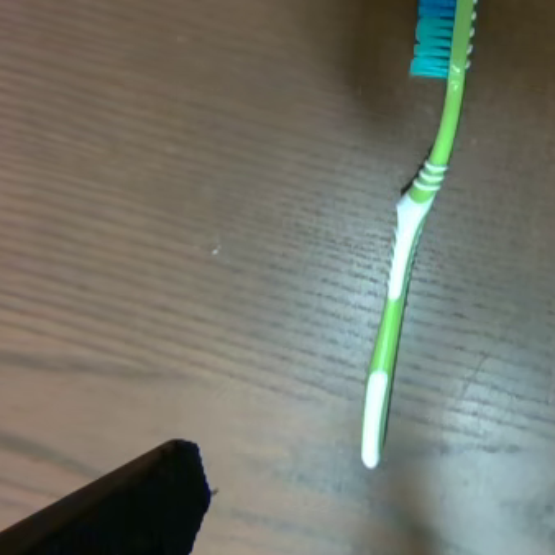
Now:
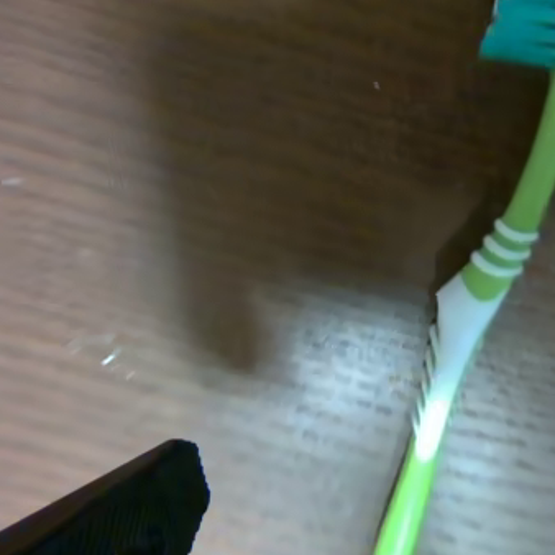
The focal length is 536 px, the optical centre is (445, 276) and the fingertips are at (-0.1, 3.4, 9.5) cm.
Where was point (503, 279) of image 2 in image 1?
[431, 192]
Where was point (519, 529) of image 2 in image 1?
[459, 359]
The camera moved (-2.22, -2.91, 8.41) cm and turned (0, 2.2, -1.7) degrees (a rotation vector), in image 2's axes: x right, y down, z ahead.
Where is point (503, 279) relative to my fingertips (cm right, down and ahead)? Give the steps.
Same point in image 1: (431, 192)
Lens distortion: small
Corrected for the turn = (431, 192) rotated by (0, -2.2, 1.7) degrees = (413, 191)
Parallax in x = 413 - 503 = -90 px
Pixels from centre = 413 - 445 = -32 px
Depth = (focal length * move right - pixels from centre * move ahead) / parallax = (536 * (-2.22) - (-32) * 8.41) / (-90) = (-1189.92 - (-269.12)) / (-90) = -920.8 / (-90) = 10.2 cm
Right of the camera = (x - centre x) * depth / focal length = (503 - 445) * 10.2 / 536 = 1.1 cm
Down from the camera = (y - centre y) * depth / focal length = (279 - 276) * 10.2 / 536 = 0.1 cm
From the fingertips = (right, down, depth) - fingertips = (1.1, 0.1, 10.2) - (-0.1, 3.4, 9.5) = (1.2, -3.3, 0.7) cm
Would closing now pinch that exact spot? no
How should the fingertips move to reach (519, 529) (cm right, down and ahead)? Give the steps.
Same point in image 1: (459, 359)
Lens distortion: small
Corrected for the turn = (459, 359) rotated by (0, -2.2, 1.7) degrees = (436, 359)
Parallax in y = 359 - 529 = -170 px
Pixels from centre = 359 - 276 = 83 px
Depth = (focal length * move down - pixels from centre * move ahead) / parallax = (536 * (-2.91) - 83 * 8.41) / (-170) = (-1559.76 - 698.03) / (-170) = -2257.79 / (-170) = 13.3 cm
Right of the camera = (x - centre x) * depth / focal length = (519 - 445) * 13.3 / 536 = 1.8 cm
Down from the camera = (y - centre y) * depth / focal length = (529 - 276) * 13.3 / 536 = 6.3 cm
From the fingertips = (right, down, depth) - fingertips = (1.8, 6.3, 13.3) - (-0.1, 3.4, 9.5) = (1.9, 2.9, 3.8) cm
Would closing now pinch that exact spot? no
